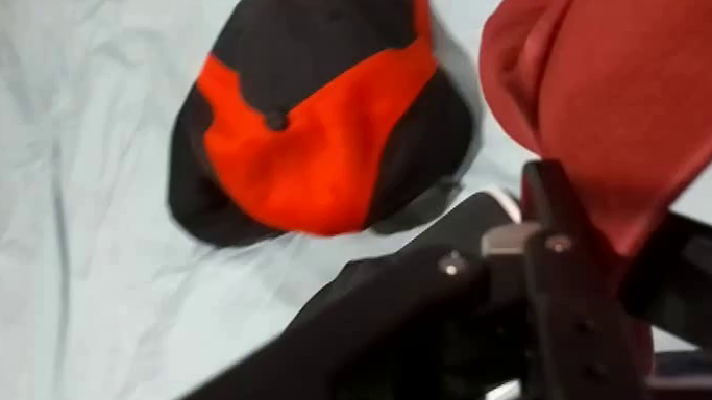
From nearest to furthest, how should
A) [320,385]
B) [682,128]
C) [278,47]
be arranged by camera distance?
[320,385] < [682,128] < [278,47]

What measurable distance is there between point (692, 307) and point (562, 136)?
5.3 cm

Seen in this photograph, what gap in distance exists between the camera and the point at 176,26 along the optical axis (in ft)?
2.589

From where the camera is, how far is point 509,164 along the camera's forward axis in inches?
19.92

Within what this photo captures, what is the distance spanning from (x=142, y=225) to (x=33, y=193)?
246 millimetres

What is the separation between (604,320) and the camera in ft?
0.323

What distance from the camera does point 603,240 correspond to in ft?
0.463

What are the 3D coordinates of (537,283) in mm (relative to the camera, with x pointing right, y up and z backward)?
(27, -12, -112)

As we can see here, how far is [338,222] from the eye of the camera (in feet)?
1.612

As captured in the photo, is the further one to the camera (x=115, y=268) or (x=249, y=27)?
(x=115, y=268)

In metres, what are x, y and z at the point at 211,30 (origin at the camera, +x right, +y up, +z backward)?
(-0.138, 0.164, -0.747)

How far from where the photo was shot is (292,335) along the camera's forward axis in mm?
107

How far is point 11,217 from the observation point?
0.993m

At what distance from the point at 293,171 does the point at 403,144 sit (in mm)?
70

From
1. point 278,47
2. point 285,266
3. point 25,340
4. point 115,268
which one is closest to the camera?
point 278,47

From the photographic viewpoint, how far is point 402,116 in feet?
1.560

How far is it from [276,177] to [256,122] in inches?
1.43

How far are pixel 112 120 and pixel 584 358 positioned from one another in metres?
0.821

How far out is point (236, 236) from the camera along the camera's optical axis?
0.659 meters

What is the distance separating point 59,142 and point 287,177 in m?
0.544

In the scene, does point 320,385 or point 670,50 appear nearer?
point 320,385

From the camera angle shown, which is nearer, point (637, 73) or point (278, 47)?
point (637, 73)

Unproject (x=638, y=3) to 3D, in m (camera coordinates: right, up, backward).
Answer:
(0.056, 0.039, -0.144)
